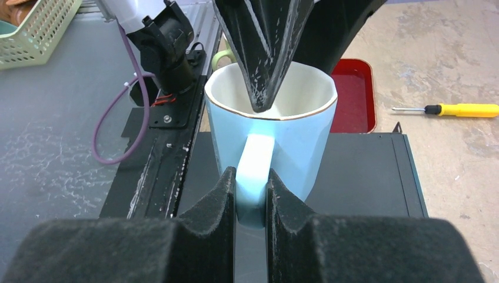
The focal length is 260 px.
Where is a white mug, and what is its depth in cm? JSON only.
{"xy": [274, 138], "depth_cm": 13.8}
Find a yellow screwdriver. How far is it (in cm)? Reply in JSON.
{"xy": [461, 110], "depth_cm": 37.6}
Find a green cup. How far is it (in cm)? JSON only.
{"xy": [219, 57], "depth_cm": 39.8}
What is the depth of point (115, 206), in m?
0.370
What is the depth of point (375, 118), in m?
0.382
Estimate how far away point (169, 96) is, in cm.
46.8
